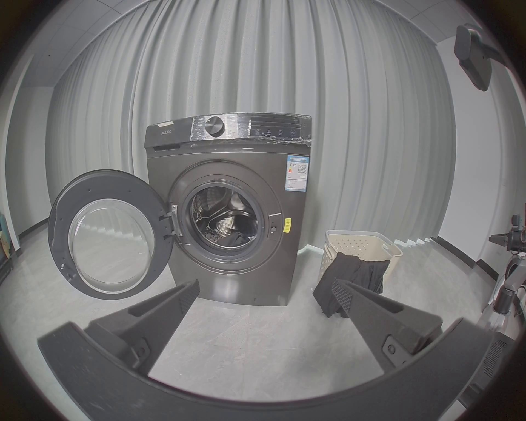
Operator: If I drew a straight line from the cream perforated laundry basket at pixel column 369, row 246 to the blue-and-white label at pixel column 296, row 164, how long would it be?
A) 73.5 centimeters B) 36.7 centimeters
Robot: A
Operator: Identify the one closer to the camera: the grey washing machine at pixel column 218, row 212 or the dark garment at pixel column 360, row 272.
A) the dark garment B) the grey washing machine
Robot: A
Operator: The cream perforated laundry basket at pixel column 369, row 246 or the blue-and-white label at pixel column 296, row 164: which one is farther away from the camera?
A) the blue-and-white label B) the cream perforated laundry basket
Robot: B
